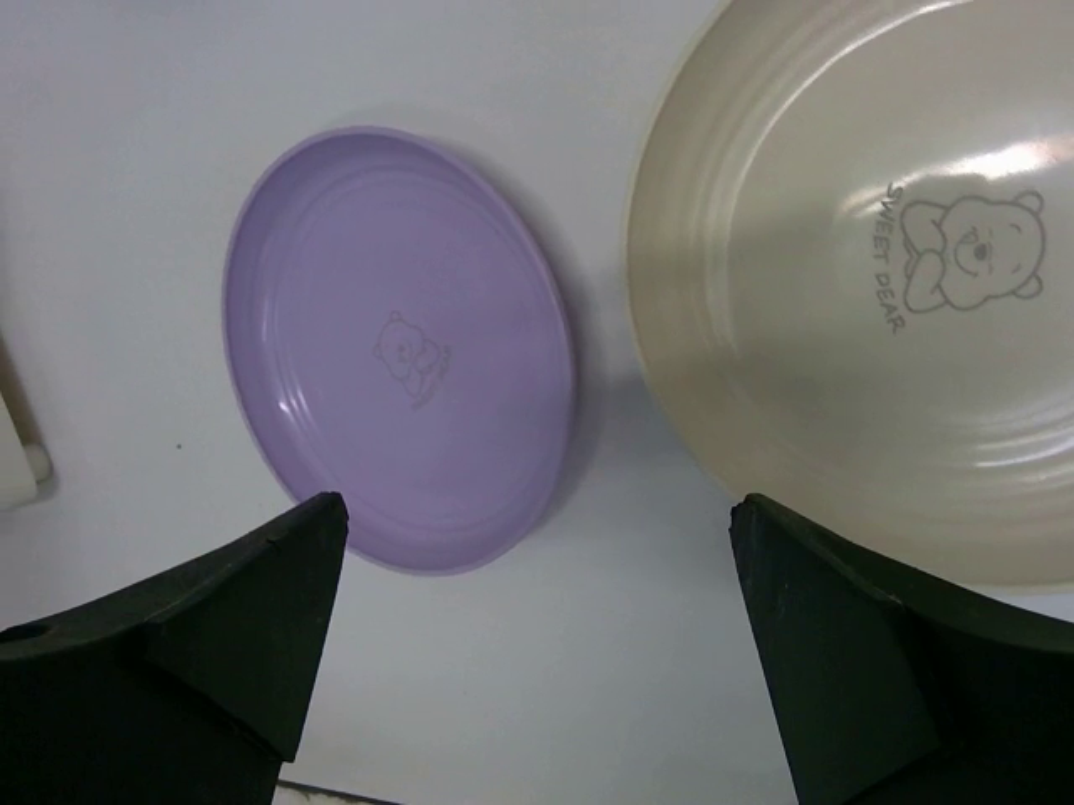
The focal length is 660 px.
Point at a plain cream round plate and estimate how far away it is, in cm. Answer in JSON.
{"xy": [851, 235], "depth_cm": 20.6}
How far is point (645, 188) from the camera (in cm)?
21.5
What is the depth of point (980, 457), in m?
0.20
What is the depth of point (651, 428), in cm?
26.1
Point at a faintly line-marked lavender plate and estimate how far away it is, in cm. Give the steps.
Pixel: (396, 326)
Endpoints: (320, 135), (480, 564)
Span in pixels = √((480 - 320)² + (564 - 135)²) = 458 px
True span ≈ 19.5 cm
Depth = focal length · true span / span in pixels = 660 · 19.5 / 458 = 28.1 cm
